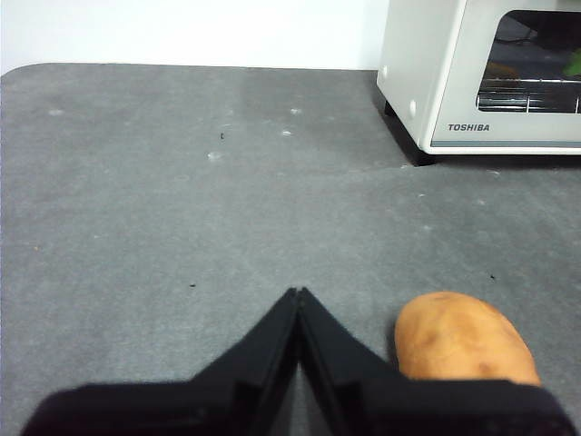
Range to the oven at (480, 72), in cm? About 36.9 centimetres
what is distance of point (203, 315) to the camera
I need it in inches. About 10.6 inches
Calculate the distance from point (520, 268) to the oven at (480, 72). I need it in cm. About 17.6 centimetres
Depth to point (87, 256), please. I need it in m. About 0.308 metres
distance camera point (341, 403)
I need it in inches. About 2.6 inches
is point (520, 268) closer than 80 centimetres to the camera Yes
